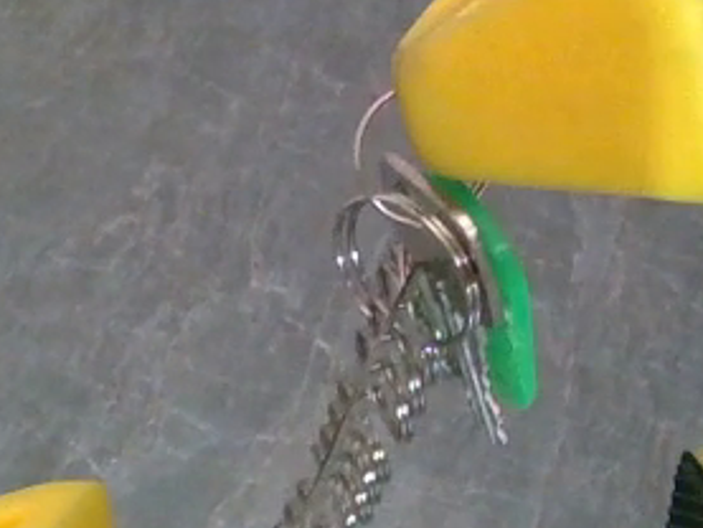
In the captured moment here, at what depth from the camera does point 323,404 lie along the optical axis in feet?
1.539

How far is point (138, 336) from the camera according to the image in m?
0.476

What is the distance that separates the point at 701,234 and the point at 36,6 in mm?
408

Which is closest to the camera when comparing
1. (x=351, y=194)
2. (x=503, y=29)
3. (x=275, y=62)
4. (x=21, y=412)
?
(x=503, y=29)

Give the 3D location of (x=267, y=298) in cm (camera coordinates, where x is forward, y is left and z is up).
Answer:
(49.6, 4.1, -1.6)

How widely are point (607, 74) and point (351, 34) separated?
0.514 metres

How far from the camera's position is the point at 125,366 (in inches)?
18.35

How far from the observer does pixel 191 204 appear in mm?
520

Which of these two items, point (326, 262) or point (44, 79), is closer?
point (326, 262)

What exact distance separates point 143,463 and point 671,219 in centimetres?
31.3

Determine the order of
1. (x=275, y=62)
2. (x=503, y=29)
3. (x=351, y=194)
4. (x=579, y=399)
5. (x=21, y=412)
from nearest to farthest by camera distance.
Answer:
(x=503, y=29) < (x=21, y=412) < (x=579, y=399) < (x=351, y=194) < (x=275, y=62)

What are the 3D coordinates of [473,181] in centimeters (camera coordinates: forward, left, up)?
(11.9, -1.5, 1.0)

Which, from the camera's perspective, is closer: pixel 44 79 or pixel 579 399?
pixel 579 399

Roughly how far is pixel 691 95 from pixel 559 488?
15.05 inches

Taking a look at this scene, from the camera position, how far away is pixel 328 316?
0.496 m

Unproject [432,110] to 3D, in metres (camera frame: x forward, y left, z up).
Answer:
(0.116, -0.010, 0.018)

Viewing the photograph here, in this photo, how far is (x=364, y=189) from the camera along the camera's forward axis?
54.0cm

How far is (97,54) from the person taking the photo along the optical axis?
568 millimetres

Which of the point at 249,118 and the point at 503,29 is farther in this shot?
the point at 249,118

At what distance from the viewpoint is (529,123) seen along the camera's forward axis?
112mm

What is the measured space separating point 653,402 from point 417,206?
0.402 m

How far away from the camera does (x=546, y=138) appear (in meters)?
0.112

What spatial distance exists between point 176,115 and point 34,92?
3.10 inches
